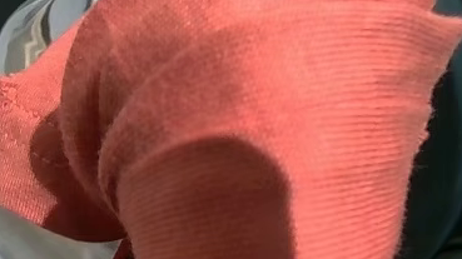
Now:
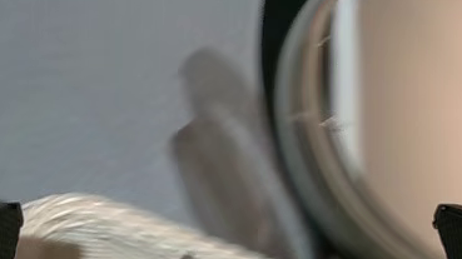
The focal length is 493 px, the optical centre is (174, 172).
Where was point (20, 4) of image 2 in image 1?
out of view
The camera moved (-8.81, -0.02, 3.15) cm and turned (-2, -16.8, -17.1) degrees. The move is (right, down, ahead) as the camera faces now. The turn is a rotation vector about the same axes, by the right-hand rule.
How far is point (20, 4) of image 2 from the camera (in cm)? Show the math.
Same point in image 1: out of view, so can't triangulate
Depth by eye ≈ 71.5 cm
